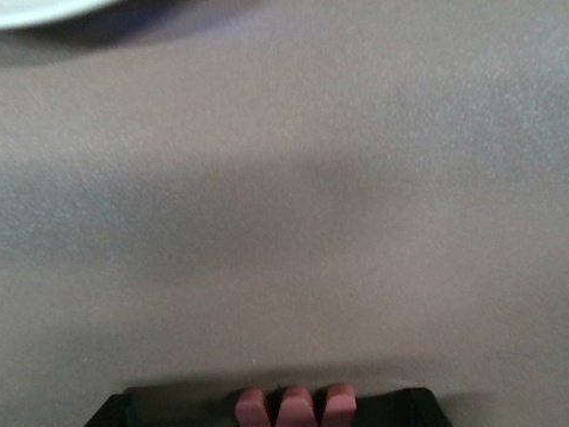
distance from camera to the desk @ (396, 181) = 13.3 cm
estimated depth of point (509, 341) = 13.5 cm
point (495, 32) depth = 12.7 cm
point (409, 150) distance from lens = 13.2 cm
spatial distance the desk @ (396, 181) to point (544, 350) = 6.9 cm
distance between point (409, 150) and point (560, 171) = 4.4 cm
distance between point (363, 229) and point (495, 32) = 6.6 cm
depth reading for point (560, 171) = 12.9 cm
